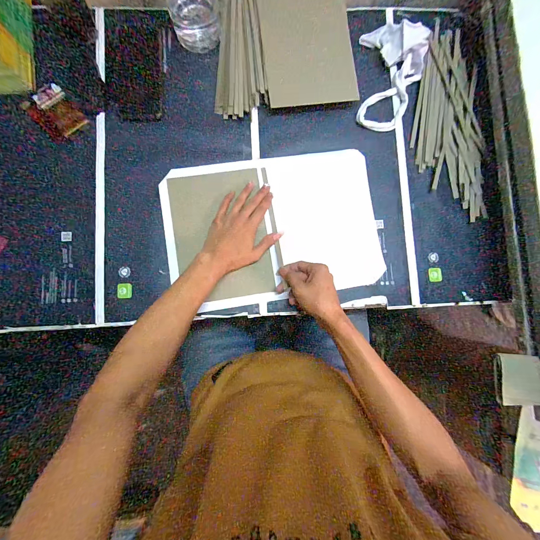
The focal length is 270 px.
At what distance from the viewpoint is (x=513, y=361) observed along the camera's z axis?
18.82 inches

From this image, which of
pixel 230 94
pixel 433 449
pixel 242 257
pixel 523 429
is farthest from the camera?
pixel 523 429

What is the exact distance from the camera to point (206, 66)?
21.06 inches

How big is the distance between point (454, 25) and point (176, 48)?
1.820 feet

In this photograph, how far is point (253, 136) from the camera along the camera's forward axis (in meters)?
0.529

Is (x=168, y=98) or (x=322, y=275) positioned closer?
(x=322, y=275)

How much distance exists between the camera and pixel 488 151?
514mm

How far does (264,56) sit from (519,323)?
0.665m

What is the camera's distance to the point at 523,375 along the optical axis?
46.6 cm

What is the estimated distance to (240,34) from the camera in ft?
1.740

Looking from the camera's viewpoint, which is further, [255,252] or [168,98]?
[168,98]

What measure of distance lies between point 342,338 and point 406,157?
38.9 cm

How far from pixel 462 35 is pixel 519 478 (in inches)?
38.11

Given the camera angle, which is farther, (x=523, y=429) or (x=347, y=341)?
(x=523, y=429)

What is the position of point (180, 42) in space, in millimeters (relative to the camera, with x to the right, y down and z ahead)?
(-174, -441, 534)

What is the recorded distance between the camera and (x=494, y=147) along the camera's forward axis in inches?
19.78

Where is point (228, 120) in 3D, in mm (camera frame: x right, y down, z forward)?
(-79, -287, 529)

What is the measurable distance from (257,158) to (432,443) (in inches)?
20.59

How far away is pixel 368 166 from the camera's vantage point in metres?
0.545

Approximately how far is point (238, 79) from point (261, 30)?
0.357 ft

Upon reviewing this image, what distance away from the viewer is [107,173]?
0.503 metres

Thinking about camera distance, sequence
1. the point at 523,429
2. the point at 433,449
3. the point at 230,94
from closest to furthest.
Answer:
the point at 433,449 < the point at 230,94 < the point at 523,429

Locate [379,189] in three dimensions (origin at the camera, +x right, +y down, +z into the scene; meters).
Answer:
(0.214, -0.157, 0.537)
